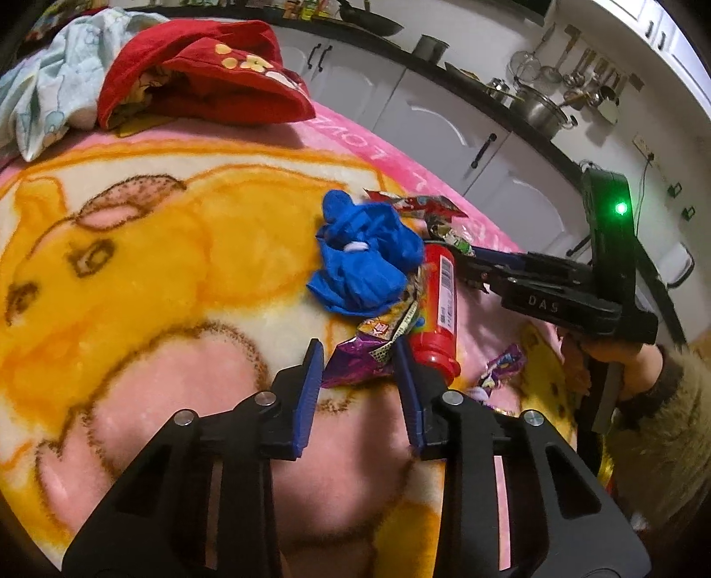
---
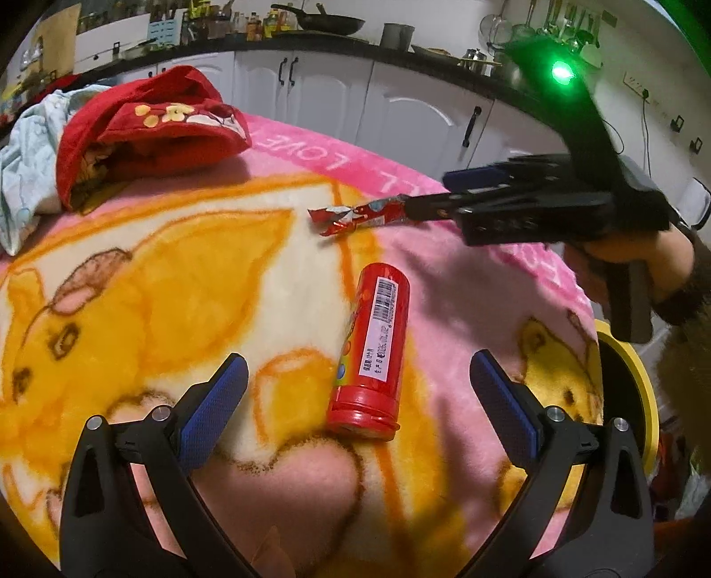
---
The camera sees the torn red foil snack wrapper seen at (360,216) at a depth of 20.8 cm.
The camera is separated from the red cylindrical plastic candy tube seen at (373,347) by 11.5 cm.
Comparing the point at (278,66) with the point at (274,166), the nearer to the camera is the point at (274,166).
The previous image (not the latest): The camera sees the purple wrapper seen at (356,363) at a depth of 11.5 cm.
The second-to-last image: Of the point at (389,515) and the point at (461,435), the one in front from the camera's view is the point at (461,435).
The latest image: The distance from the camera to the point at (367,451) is 10.9 cm.
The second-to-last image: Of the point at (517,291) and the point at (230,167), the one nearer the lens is the point at (517,291).
